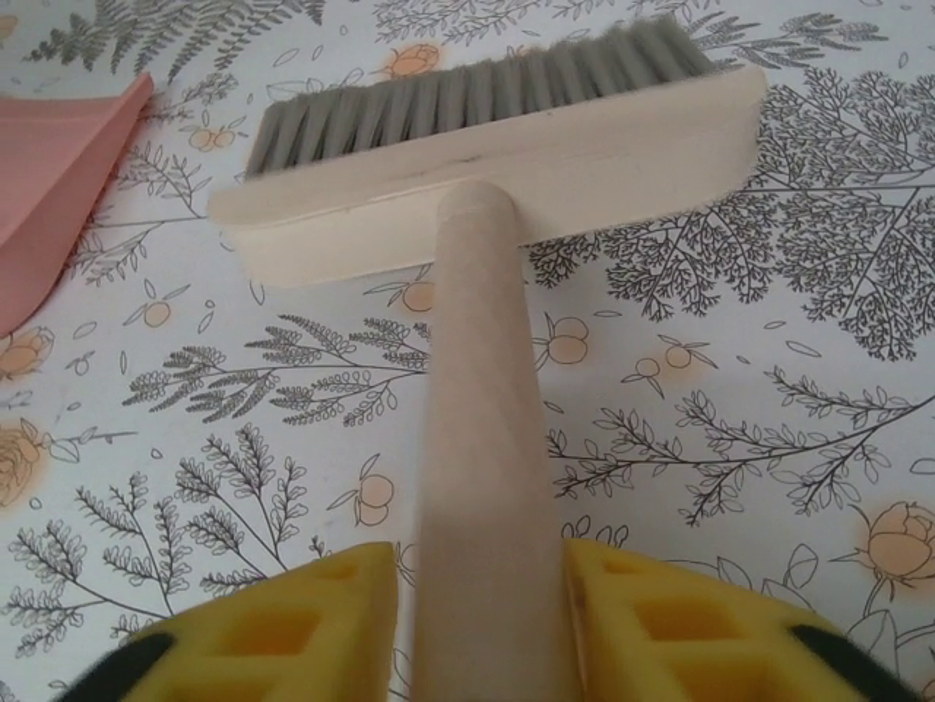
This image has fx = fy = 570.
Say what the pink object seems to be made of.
The pink object seems to be made of plastic.
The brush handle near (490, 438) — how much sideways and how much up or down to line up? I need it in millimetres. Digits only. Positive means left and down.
(-2, -23)
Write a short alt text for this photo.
A yellow gripper holds a pale brush with grey bristles above a surface patterned with leafy sprigs and peach-coloured flowers.
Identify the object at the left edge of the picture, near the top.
It looks like part of a pink dustpan.
